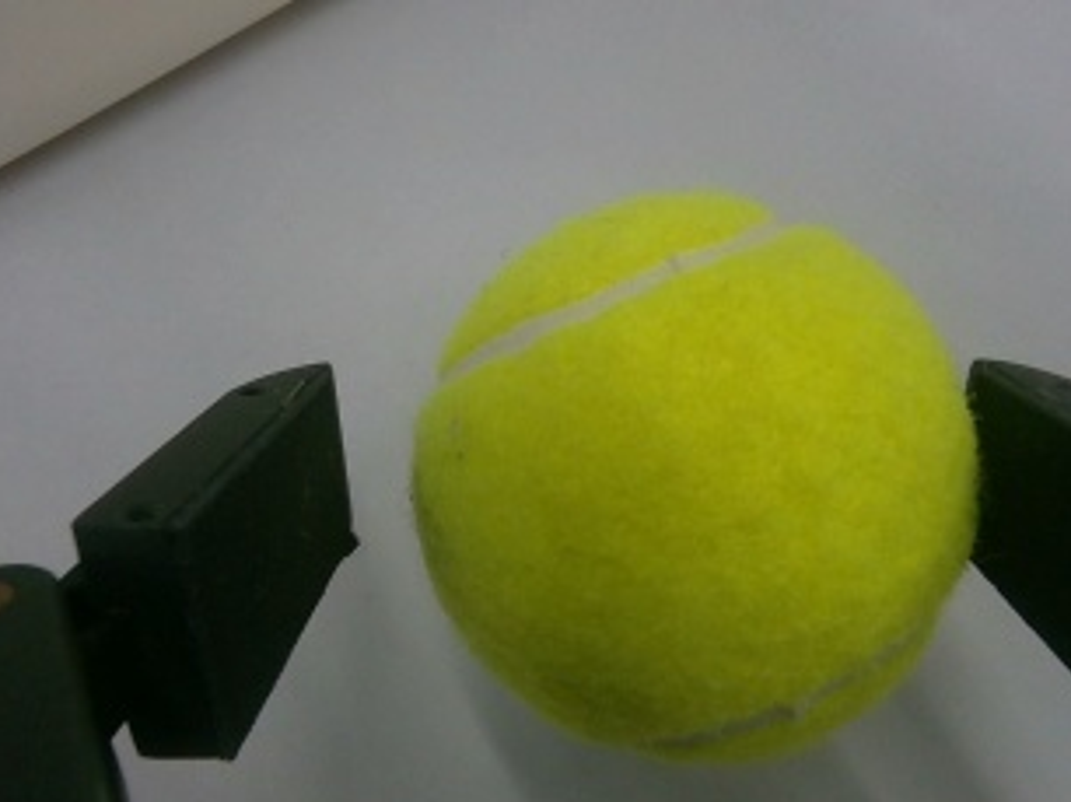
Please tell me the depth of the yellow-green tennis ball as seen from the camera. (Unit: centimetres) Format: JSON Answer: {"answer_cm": 7.0}
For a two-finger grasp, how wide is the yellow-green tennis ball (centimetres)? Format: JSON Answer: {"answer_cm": 5.8}
